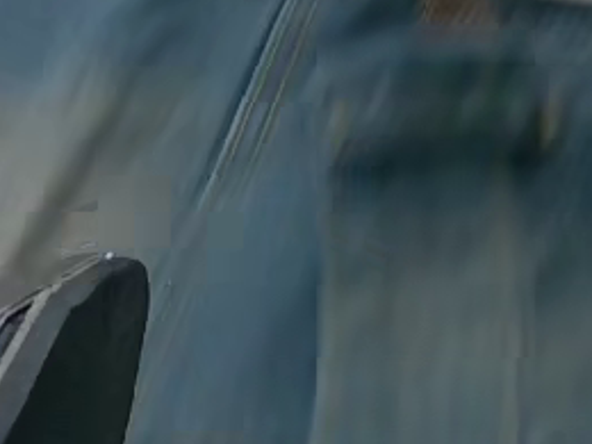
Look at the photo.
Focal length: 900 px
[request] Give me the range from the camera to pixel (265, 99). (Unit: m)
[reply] approximately 0.269 metres
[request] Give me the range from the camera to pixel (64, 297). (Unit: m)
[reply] approximately 0.079 metres
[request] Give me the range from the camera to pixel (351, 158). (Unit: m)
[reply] approximately 0.256 metres
